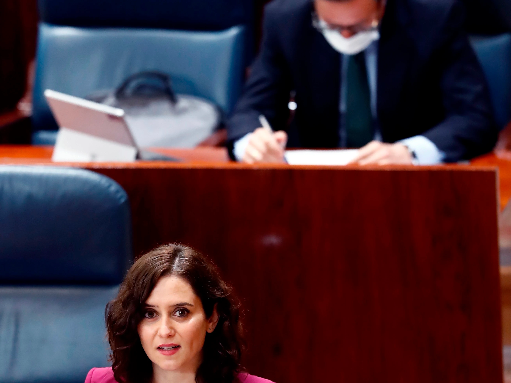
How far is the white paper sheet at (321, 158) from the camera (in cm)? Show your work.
Edges: (284, 156), (356, 156)
Actual size ~ 17.2 cm
Apparent size = 356 - 284 = 72 px
Focal length ~ 4880 px
Distance = focal length * actual size / apparent size = 4880 * 17.2 / 72 = 1165.8 cm
